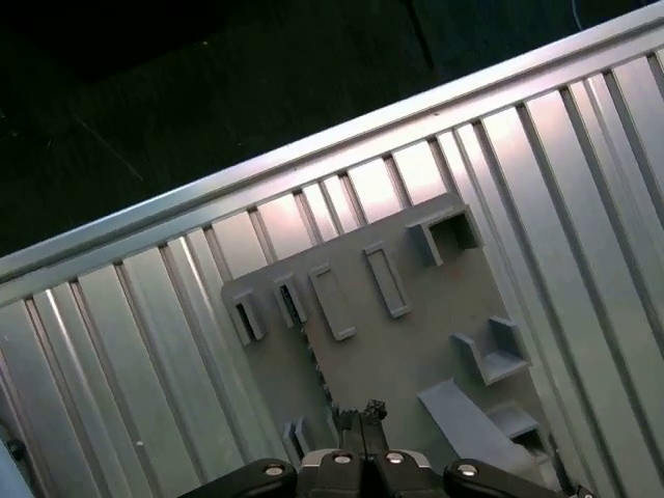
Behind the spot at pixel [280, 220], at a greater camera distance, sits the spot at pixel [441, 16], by 79.4 cm.
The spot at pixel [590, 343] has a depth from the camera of 34.1 cm.
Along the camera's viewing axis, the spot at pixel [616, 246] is 34.1 cm out.
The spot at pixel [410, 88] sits 111.5 cm from the camera.
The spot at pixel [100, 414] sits 33.5 cm from the camera.
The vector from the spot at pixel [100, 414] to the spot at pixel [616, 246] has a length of 45.2 cm.
